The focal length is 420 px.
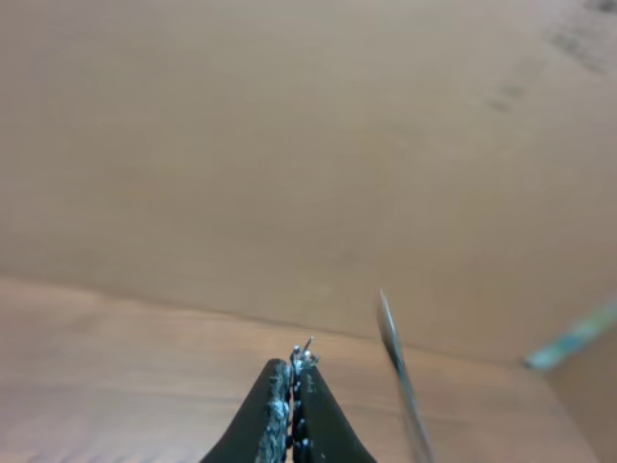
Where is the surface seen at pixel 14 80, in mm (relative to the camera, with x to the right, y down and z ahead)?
(-328, -169, 452)

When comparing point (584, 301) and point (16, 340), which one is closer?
point (16, 340)

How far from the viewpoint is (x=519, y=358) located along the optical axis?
1084mm

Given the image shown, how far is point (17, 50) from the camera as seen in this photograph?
43.4 centimetres

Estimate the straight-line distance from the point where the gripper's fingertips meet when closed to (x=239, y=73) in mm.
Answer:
465

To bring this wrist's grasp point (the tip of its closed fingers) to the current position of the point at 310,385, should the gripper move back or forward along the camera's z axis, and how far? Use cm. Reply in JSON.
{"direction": "back", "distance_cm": 1.7}

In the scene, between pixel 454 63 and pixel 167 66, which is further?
pixel 454 63

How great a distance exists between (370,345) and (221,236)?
16.84 inches

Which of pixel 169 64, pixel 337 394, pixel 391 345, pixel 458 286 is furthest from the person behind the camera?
pixel 391 345

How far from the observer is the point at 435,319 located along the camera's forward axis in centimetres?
90.1

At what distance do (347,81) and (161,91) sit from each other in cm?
22.8

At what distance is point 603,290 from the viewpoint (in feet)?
3.096

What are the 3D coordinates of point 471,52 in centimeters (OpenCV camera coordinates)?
(20.4, -22.6, 53.0)

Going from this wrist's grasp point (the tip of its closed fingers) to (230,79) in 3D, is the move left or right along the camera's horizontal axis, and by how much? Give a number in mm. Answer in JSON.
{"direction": "left", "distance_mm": 90}

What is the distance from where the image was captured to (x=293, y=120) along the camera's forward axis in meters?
0.549

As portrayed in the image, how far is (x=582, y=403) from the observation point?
1029 mm

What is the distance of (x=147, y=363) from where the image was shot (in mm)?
613

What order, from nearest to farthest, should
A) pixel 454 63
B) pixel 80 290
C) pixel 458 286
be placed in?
pixel 454 63 < pixel 80 290 < pixel 458 286

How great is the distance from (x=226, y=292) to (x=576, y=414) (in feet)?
3.019

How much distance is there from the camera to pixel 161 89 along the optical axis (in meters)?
0.490

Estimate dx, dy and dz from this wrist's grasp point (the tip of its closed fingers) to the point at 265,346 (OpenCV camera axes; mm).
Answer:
(-74, 172, 652)

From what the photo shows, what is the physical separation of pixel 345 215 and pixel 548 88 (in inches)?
13.15

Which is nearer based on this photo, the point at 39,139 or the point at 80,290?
the point at 39,139

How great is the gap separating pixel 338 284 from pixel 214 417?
31.1 cm

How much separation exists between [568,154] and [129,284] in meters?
0.737

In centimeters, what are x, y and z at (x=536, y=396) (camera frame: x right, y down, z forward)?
(56.2, 40.7, 103.9)

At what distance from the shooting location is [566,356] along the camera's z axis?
1.091 metres
